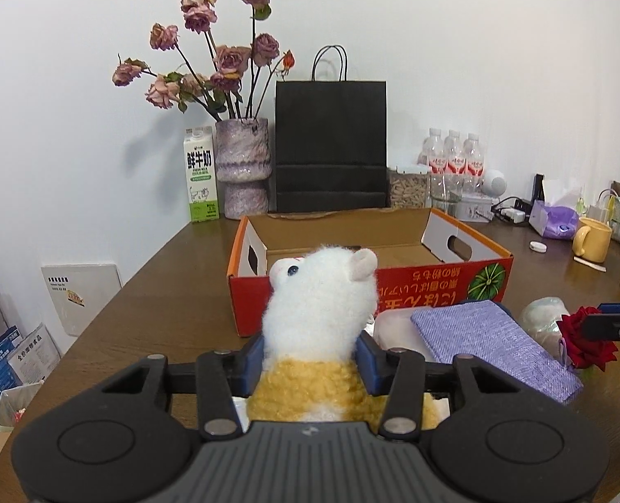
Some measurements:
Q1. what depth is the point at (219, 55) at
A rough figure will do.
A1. 49 centimetres from the camera.

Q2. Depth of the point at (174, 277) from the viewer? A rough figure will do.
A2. 44 centimetres from the camera.

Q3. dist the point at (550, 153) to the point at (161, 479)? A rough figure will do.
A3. Around 116 centimetres, point to point.

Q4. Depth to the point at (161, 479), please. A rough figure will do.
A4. 4 centimetres, roughly.

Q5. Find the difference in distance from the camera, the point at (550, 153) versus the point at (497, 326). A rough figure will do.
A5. 51 centimetres.

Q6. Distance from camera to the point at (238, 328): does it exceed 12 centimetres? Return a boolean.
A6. True

